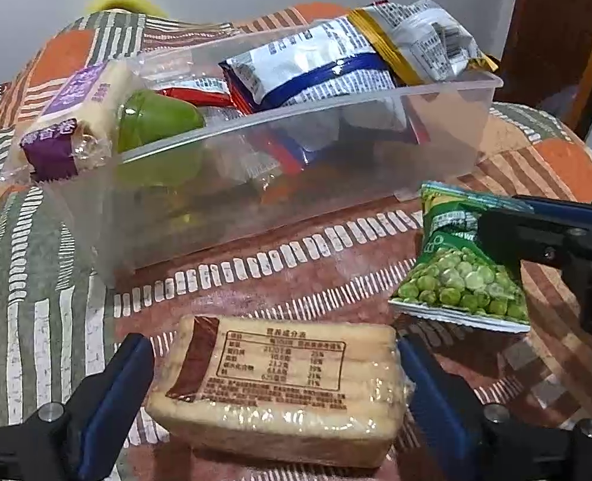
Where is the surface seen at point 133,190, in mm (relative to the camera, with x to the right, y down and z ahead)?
(-72, -23, 151)

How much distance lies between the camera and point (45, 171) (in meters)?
0.12

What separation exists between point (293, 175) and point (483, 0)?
2.21 meters

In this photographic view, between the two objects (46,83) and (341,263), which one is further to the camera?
(46,83)

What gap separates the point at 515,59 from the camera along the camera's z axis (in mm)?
1704

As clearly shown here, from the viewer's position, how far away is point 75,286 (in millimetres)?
188

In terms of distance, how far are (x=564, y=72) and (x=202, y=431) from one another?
221.7cm

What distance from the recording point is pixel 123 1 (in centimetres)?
108.6

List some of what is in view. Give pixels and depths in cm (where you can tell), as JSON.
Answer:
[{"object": "green pea snack bag", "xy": [458, 268], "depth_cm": 13.4}, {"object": "clear plastic bin", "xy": [446, 136]}, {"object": "tan cracker pack", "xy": [280, 386], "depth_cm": 9.5}]

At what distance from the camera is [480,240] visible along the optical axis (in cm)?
13.8

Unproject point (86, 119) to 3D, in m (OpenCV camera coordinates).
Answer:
(-0.080, -0.047, 0.118)

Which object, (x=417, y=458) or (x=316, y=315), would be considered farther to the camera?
(x=316, y=315)

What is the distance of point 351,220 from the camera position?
0.679 feet

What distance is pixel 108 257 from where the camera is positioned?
6.78 inches

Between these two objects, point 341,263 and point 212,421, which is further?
point 341,263

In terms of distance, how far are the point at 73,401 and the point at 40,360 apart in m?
0.14

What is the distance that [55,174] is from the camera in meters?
0.12

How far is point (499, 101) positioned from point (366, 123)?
1.99 metres
